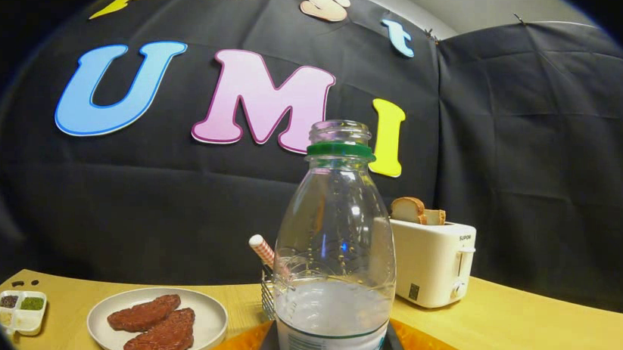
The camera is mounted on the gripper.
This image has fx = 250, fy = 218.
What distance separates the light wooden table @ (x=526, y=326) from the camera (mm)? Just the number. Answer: 196
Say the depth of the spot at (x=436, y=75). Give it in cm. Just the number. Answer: 101.9
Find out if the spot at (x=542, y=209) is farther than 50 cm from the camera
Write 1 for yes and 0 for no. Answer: 1
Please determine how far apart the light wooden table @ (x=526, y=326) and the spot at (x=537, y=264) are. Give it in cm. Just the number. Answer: 60.8
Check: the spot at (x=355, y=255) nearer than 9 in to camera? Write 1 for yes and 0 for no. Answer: 1
